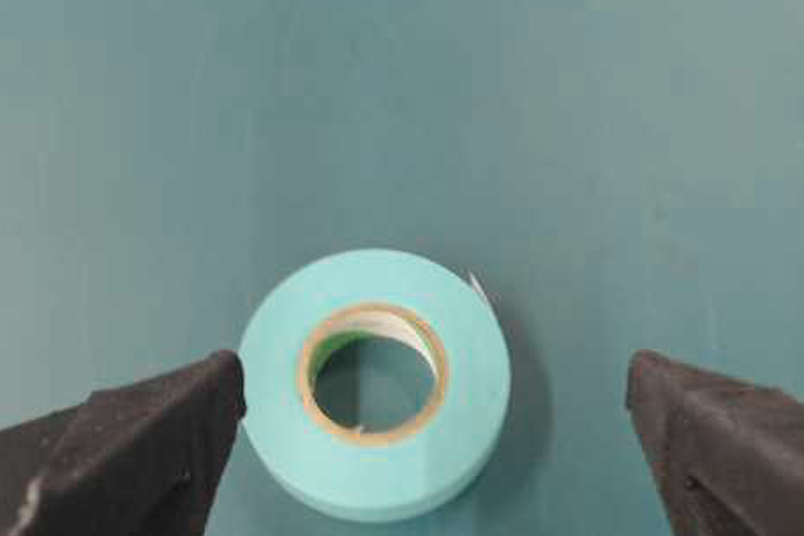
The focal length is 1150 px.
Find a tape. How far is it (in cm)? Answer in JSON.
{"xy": [355, 475], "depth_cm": 21.5}
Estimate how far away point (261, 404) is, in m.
0.221
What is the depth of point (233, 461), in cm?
22.9
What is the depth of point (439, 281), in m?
0.231
